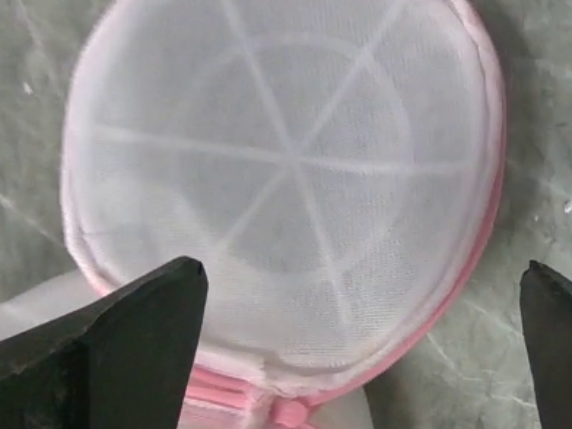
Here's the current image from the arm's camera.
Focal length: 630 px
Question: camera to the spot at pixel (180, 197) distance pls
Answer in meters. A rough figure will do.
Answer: 0.23m

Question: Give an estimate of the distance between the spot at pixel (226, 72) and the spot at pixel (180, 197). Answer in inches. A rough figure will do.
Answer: 2in

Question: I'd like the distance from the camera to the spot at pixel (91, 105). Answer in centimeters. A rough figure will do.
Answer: 23cm

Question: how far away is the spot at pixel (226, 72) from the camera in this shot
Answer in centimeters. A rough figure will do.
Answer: 23cm

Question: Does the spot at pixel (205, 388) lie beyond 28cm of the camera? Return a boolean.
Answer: false

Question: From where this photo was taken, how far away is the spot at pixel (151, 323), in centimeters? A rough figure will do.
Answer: 12cm

